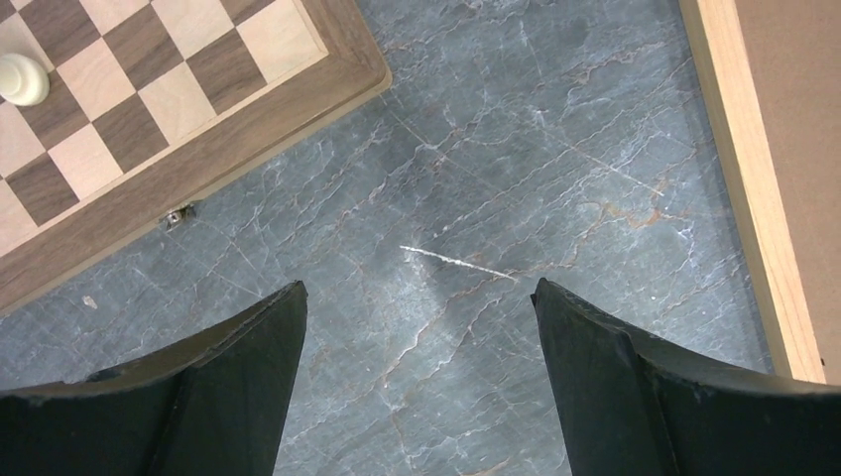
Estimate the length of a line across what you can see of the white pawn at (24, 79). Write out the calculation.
Real size ~ 2.3 cm
Endpoints: (24, 57), (24, 105)
Size in the image = 105 - 57 = 48 px
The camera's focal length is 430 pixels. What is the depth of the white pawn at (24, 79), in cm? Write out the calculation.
Depth = focal length * real size / size in the image = 430 * 2.3 / 48 = 20.6 cm
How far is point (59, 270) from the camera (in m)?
0.237
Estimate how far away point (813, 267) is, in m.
0.227
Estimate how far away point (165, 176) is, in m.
0.221
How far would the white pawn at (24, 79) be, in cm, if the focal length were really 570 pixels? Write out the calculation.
Depth = focal length * real size / size in the image = 570 * 2.3 / 48 = 27.3 cm
